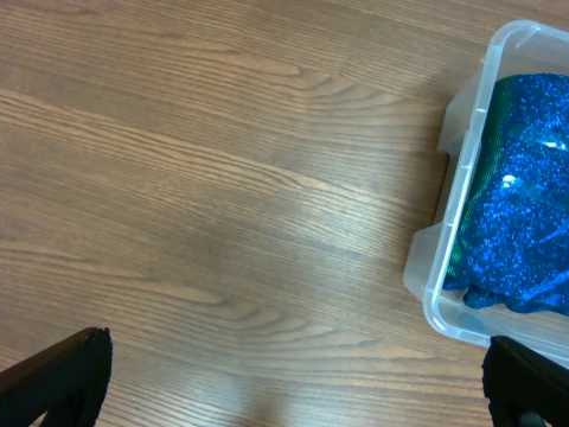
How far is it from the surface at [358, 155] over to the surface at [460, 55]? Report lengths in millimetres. 177 mm.
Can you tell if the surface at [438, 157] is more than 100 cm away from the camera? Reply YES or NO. NO.
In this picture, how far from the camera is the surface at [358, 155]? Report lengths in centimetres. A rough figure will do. 45 cm.
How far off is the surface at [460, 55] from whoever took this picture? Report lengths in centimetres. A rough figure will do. 46 cm.
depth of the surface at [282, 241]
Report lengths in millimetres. 451 mm.
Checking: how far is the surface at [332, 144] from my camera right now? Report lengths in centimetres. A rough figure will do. 46 cm.
